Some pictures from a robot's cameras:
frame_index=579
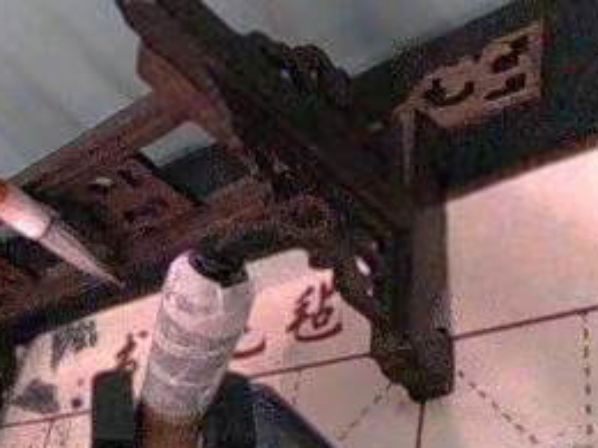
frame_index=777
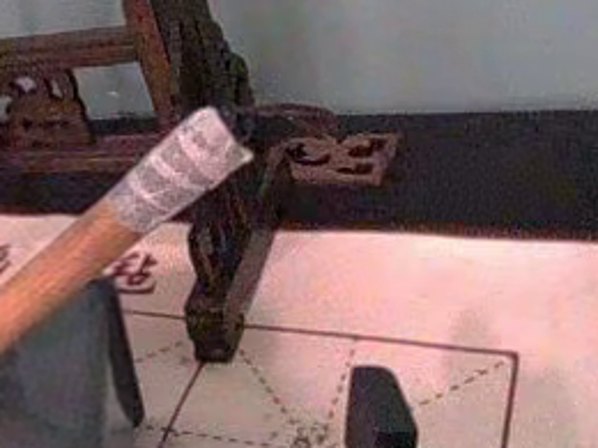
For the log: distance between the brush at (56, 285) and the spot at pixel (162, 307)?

That's roughly 14.0 cm.

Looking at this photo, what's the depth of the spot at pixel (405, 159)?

It's roughly 39.4 cm from the lens.

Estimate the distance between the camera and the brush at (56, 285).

Looks like 20.9 cm.

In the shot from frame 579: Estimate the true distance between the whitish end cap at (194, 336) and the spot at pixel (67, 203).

Estimated: 17.8 cm.

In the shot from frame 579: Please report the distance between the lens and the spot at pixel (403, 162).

Around 31.0 cm.

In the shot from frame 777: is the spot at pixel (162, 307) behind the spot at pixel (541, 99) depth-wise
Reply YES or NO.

NO

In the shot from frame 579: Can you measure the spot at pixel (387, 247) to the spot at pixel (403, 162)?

I get 3.8 cm.

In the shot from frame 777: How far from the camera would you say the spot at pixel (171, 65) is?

About 29.4 cm from the camera.

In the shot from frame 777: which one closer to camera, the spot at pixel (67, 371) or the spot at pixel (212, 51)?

The spot at pixel (67, 371) is nearer.

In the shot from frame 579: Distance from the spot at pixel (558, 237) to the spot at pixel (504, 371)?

Approximately 4.3 cm.

